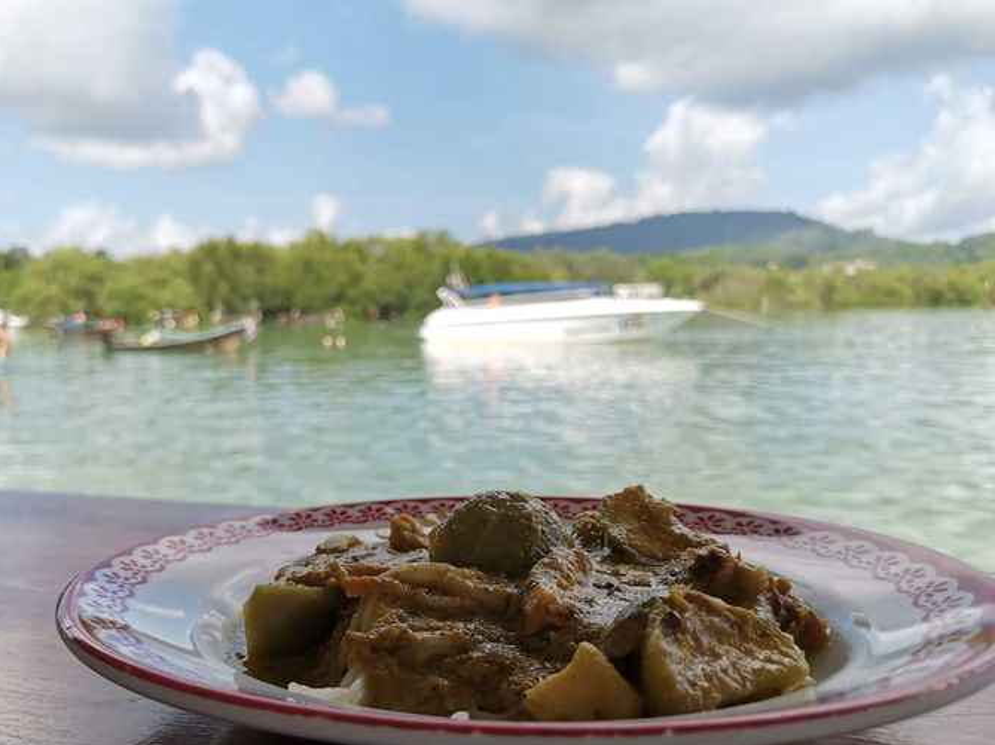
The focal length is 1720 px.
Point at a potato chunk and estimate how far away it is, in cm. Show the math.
Location: (714, 656)
Opposite edges: (641, 650), (808, 663)
Apparent span = sqrt((808 - 641)^2 + (663 - 650)^2) = 168 px
Physical span: about 3.7 cm
Depth = focal length * physical span / apparent span = 1720 * 3.7 / 168 = 37.9 cm
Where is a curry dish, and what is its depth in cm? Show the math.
Location: (534, 616)
Opposite edges: (244, 616), (829, 629)
Apparent span = sqrt((829 - 244)^2 + (629 - 616)^2) = 585 px
Physical span: about 14.1 cm
Depth = focal length * physical span / apparent span = 1720 * 14.1 / 585 = 41.5 cm
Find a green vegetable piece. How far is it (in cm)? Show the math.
Location: (287, 619)
Opposite edges: (247, 634), (341, 598)
Apparent span = sqrt((341 - 247)^2 + (634 - 598)^2) = 101 px
Physical span: about 2.5 cm
Depth = focal length * physical span / apparent span = 1720 * 2.5 / 101 = 42.6 cm
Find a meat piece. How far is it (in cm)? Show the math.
Location: (442, 665)
Opposite edges: (347, 655), (558, 668)
Apparent span = sqrt((558 - 347)^2 + (668 - 655)^2) = 211 px
Physical span: about 4.9 cm
Depth = focal length * physical span / apparent span = 1720 * 4.9 / 211 = 39.9 cm
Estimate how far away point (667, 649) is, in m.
0.372
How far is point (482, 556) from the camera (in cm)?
43.3
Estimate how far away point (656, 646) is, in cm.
37.1
